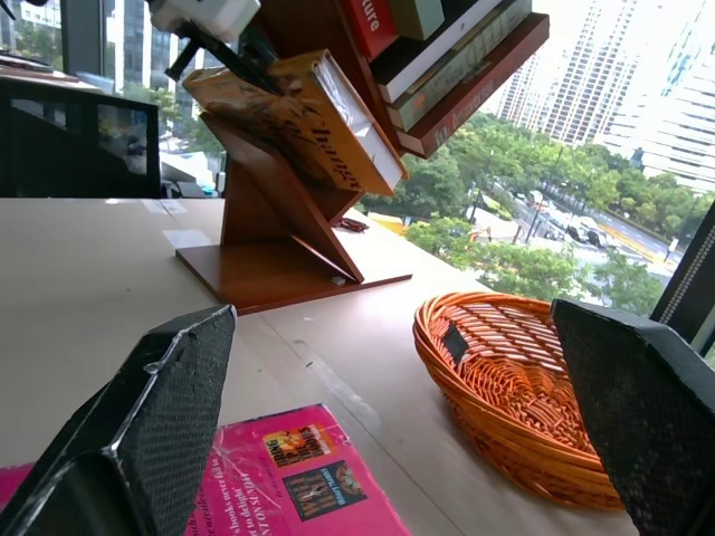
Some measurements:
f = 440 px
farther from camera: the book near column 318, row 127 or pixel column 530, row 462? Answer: The book near column 318, row 127.
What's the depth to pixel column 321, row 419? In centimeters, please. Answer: Around 29.7 centimeters.
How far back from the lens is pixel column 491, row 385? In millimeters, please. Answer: Around 395 millimeters.
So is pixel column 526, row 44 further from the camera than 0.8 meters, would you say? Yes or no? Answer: No.
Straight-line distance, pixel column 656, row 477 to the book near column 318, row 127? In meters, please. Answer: Around 0.371 meters.
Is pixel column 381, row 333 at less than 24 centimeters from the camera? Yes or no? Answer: No.
